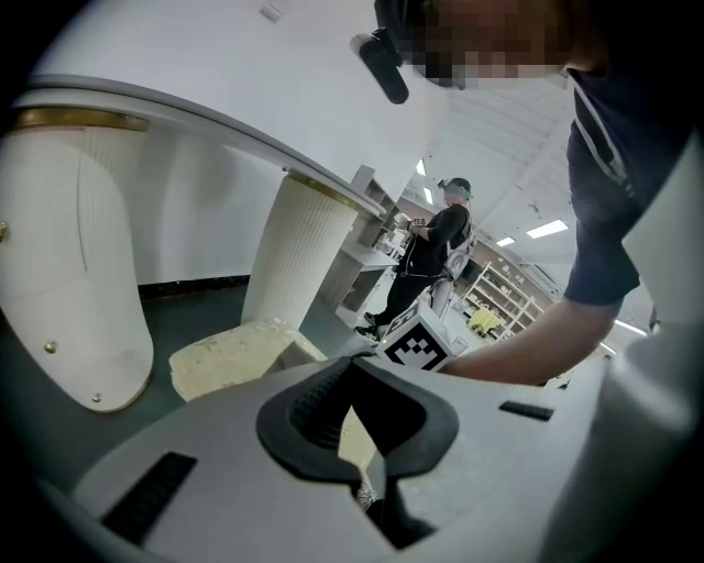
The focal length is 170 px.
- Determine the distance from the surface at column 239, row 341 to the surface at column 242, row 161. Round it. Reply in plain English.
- Just about 73 cm.
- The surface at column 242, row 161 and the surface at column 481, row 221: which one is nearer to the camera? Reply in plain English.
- The surface at column 242, row 161.
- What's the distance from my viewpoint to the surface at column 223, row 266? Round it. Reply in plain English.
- Maybe 77 cm.
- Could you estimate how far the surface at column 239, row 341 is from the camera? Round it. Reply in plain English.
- 25 cm, roughly.
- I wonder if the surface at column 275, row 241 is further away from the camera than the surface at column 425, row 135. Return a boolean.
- False
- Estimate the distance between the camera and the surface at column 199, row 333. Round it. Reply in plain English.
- I'd say 57 cm.
